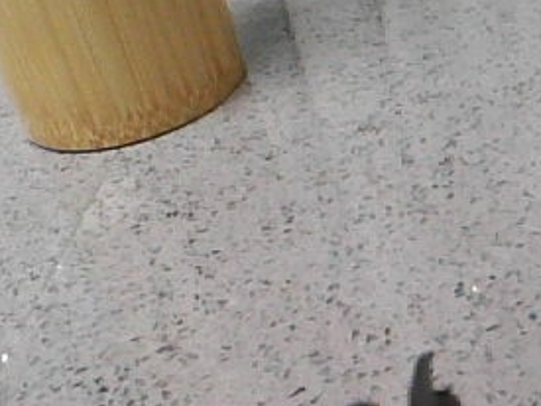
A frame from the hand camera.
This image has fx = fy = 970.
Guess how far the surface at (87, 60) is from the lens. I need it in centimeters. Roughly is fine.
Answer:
It's roughly 31 centimeters from the lens.
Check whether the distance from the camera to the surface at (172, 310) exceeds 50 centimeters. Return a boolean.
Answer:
false
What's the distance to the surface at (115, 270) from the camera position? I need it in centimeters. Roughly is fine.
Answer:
It's about 27 centimeters away.
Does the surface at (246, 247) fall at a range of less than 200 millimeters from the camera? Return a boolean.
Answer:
false
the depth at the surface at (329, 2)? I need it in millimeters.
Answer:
It's about 389 millimeters away.
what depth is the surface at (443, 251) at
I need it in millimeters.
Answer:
Looks like 234 millimeters.
